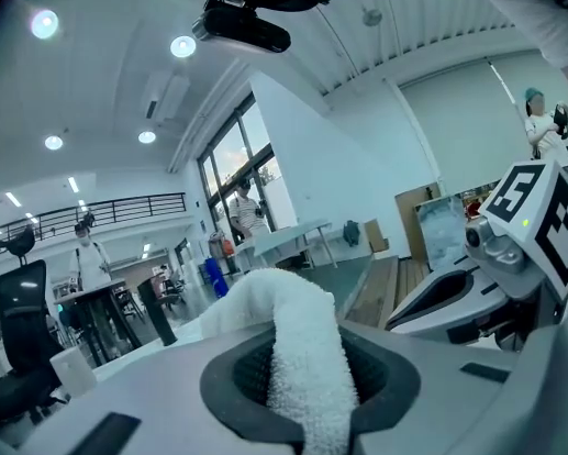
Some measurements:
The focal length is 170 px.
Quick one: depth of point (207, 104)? about 424.4 centimetres
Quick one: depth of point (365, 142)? about 230.9 centimetres
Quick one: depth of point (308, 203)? about 315.8 centimetres
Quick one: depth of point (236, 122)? about 461.2 centimetres
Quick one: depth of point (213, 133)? about 538.5 centimetres
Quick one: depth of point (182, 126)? about 526.4 centimetres
